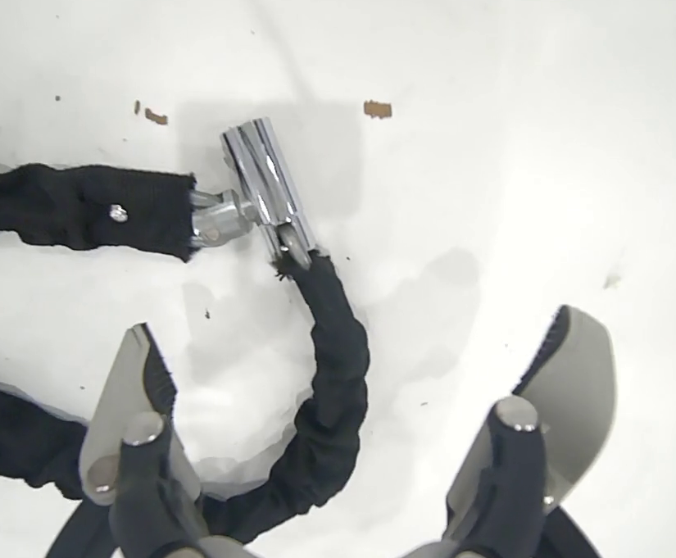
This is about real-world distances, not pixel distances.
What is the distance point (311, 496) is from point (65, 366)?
12.3 cm

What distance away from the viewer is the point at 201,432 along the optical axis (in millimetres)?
180

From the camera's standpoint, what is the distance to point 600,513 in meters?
0.228

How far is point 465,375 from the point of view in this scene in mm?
188

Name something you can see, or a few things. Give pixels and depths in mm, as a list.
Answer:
- lock (267, 187): 141 mm

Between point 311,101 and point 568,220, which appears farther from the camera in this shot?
point 568,220

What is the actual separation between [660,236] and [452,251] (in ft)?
0.342

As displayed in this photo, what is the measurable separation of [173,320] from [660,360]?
0.247 m

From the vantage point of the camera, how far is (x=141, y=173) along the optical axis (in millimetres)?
138

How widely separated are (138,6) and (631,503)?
14.10 inches

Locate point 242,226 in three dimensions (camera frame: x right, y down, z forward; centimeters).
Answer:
(-3.7, -1.9, 14.5)

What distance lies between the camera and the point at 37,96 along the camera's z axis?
0.137 m

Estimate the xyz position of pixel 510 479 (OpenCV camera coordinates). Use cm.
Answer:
(3.0, 3.6, 6.6)

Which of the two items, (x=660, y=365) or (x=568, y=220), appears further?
(x=660, y=365)

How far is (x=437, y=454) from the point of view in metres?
0.200

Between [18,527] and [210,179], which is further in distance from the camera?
[18,527]

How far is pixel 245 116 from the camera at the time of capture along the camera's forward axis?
14.6 centimetres

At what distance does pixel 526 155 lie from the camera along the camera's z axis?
0.532 feet
